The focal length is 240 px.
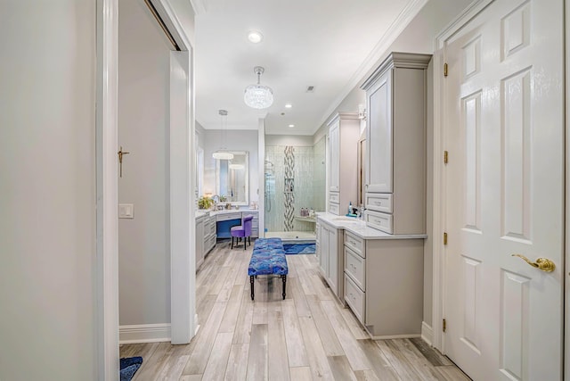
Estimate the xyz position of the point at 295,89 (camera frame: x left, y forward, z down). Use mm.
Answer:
(-175, 4121, -1716)

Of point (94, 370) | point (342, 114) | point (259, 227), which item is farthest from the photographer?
point (259, 227)

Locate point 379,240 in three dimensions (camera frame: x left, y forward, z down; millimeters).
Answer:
(-825, 2102, 434)

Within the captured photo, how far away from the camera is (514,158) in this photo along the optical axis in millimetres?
1328

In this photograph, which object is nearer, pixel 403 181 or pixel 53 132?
pixel 53 132

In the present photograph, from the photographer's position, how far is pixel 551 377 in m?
1.15

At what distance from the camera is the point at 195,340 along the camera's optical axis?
2.08m

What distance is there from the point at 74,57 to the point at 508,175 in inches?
80.0

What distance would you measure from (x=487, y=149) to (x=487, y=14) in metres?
0.82

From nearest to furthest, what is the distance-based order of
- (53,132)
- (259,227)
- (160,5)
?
(53,132), (160,5), (259,227)

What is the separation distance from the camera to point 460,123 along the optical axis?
1729 mm

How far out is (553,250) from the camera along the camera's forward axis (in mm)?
1151

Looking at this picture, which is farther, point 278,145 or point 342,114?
point 278,145

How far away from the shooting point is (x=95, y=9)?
82 cm

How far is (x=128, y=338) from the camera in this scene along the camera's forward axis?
6.84ft

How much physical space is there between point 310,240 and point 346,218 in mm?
2714

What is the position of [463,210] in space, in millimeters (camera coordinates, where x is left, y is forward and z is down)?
(-1261, 1707, 138)

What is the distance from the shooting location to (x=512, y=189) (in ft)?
4.40

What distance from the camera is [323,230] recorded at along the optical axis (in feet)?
11.2

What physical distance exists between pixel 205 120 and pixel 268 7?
412cm

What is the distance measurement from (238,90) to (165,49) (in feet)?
7.34

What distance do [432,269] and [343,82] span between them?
3006 mm
